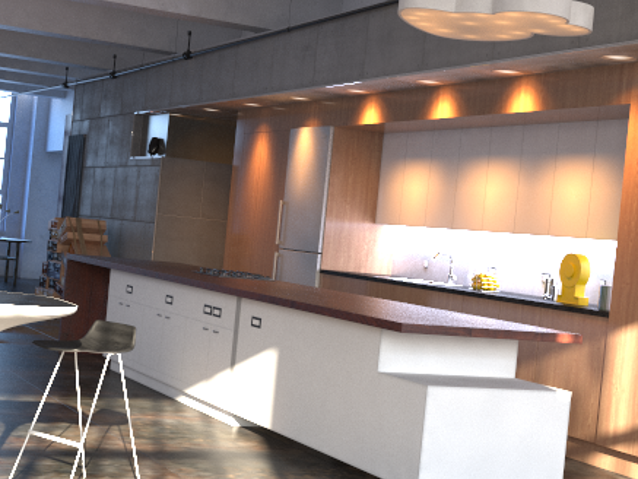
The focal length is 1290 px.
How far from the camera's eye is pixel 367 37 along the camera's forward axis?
11047 mm

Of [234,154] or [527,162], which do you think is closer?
[527,162]

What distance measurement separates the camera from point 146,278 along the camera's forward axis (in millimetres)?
10675

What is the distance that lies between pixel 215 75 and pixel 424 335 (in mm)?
7711

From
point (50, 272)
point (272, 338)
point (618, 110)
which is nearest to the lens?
point (272, 338)

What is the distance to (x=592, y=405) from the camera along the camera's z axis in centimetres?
865

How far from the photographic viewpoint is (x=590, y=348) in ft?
28.6

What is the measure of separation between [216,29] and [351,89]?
16.7 feet

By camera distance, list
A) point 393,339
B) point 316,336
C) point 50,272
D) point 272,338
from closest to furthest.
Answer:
point 393,339 < point 316,336 < point 272,338 < point 50,272

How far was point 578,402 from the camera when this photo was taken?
8784 millimetres

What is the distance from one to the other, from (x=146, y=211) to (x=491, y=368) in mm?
9309

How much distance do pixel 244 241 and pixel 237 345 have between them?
561 centimetres

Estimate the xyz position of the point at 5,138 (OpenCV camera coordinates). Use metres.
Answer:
(-6.16, -1.99, 25.55)

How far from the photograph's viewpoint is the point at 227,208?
632 inches

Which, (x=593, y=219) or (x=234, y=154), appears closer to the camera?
(x=593, y=219)

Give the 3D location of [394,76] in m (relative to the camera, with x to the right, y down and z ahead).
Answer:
(0.62, -1.32, 10.52)

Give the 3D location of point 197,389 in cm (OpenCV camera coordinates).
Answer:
(-88, 109, 941)

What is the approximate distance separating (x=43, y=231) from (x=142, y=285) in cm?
1522

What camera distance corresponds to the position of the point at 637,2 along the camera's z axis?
25.7 feet

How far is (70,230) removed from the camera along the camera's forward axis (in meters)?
16.5

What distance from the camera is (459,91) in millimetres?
10550

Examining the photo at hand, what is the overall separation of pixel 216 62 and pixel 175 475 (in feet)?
26.1

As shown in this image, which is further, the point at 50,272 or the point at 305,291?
the point at 50,272
